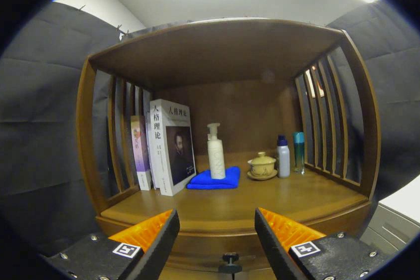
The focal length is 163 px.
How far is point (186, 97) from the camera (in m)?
0.56
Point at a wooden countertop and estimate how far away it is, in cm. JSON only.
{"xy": [236, 205], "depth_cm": 30.0}
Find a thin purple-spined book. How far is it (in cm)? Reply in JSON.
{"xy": [140, 153], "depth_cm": 40.9}
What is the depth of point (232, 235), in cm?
20.7
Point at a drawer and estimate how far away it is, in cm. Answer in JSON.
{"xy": [211, 255], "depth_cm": 20.8}
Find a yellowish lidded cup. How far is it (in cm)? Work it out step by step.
Location: (262, 165)
Endpoints: (249, 167), (275, 164)
Apparent span = sqrt((275 - 249)^2 + (167 - 164)^2) = 26 px
Actual span ≈ 7.2 cm
Distance = focal length * actual span / apparent span = 163 * 7.2 / 26 = 45.1 cm
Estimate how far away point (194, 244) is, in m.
0.21
